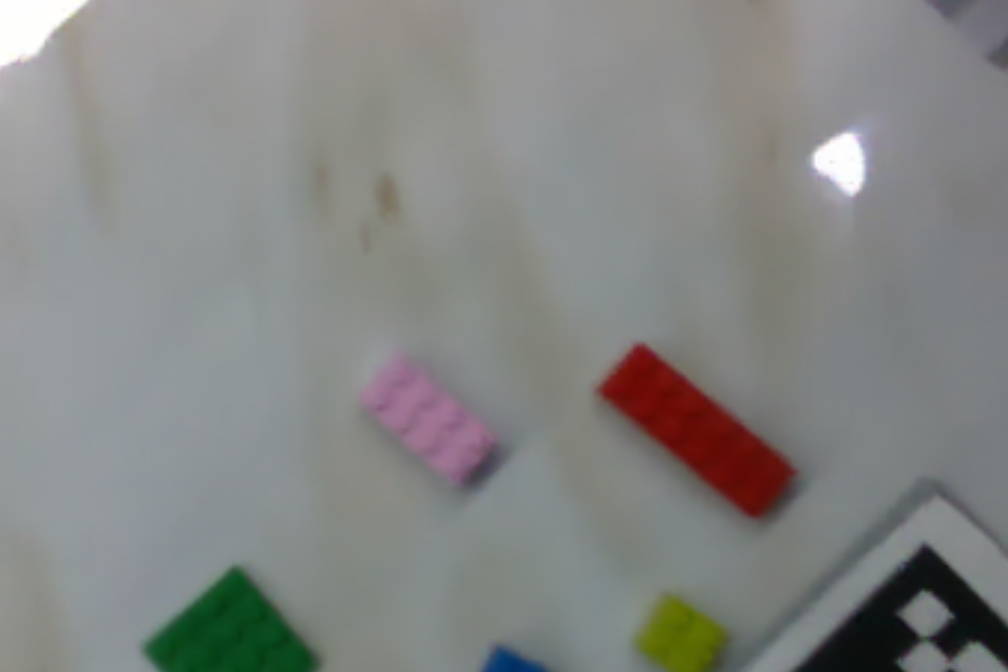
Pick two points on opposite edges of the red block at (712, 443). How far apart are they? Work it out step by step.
Actual size ≈ 4.9 cm
Opposite edges: (619, 366), (777, 497)
Apparent size = √((777 − 619)² + (497 − 366)²) = 205 px
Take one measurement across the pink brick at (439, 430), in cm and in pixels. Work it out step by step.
Actual size ≈ 3.3 cm
Opposite edges: (379, 375), (478, 465)
Apparent size = √((478 − 379)² + (465 − 375)²) = 134 px
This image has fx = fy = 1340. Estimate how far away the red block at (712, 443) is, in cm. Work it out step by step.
Depth = focal length × actual size / apparent size = 1340 × 4.9 / 205 = 32.0 cm
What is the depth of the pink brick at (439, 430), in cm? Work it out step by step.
Depth = focal length × actual size / apparent size = 1340 × 3.3 / 134 = 33.0 cm
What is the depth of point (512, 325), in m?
0.34
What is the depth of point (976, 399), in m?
0.33
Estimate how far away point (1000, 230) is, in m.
0.33
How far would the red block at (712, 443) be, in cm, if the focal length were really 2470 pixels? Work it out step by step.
Depth = focal length × actual size / apparent size = 2470 × 4.9 / 205 = 59.0 cm
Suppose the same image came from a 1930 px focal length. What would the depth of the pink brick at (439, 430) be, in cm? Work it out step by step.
Depth = focal length × actual size / apparent size = 1930 × 3.3 / 134 = 47.5 cm
